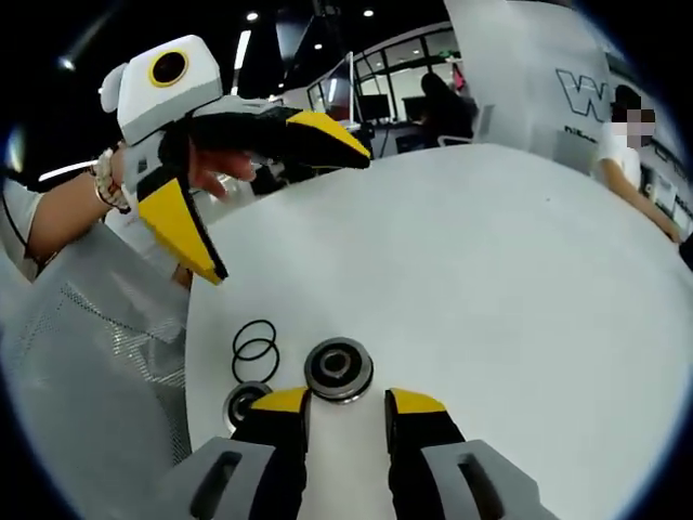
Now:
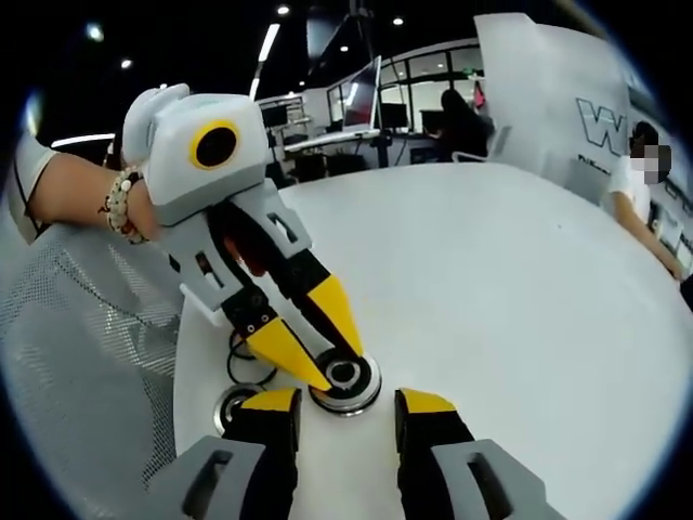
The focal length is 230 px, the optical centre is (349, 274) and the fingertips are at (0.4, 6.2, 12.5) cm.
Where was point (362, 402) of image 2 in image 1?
[356, 388]
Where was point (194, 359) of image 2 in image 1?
[201, 364]
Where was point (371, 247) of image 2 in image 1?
[360, 241]
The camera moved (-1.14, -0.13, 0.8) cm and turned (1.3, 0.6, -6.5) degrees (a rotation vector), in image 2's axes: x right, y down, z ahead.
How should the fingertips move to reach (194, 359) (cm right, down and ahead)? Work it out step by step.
Same point in image 1: (201, 364)
Lens distortion: too large to triangulate
Depth by eye ≈ 15.0 cm
Right of the camera ≈ -12.9 cm
Down from the camera ≈ 7.0 cm
Offset = (right, down, depth) - fingertips = (-12.9, 7.0, 15.0) - (0.4, 6.2, 12.5) = (-13.3, 0.8, 2.5) cm
Would closing now pinch that exact spot? no
